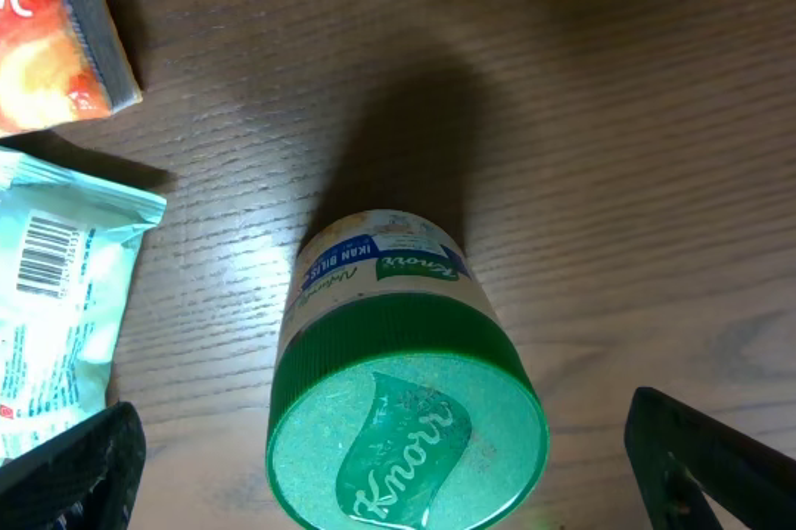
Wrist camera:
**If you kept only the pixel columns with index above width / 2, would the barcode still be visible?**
No

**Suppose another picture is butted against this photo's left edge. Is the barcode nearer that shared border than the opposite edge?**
Yes

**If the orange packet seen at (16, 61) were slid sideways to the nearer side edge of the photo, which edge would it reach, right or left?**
Left

